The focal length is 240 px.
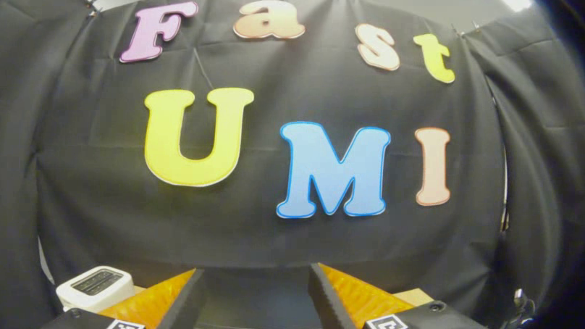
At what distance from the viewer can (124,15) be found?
0.610 meters

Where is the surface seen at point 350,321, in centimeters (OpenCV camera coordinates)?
(3.0, 7.6, 7.7)

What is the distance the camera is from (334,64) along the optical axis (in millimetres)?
713

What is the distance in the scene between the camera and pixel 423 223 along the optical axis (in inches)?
29.22

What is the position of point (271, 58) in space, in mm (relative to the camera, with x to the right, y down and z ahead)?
(-56, -396, 687)

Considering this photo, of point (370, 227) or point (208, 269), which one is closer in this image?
point (208, 269)

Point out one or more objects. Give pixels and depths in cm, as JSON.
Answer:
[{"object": "white toaster", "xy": [95, 285], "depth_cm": 34.0}, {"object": "black electric oven", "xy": [257, 307], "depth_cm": 41.7}]

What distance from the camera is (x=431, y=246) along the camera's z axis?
742mm

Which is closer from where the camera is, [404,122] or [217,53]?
[217,53]

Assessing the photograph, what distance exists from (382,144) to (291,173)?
32.7 centimetres

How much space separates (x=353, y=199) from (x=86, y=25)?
146.4 cm

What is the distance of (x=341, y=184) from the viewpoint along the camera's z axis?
70.5cm

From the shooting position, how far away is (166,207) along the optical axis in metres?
0.608

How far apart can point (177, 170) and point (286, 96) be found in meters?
0.421

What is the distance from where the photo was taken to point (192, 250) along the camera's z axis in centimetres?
61.1

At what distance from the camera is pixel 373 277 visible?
2.287 ft

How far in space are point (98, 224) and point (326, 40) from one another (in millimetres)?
1086
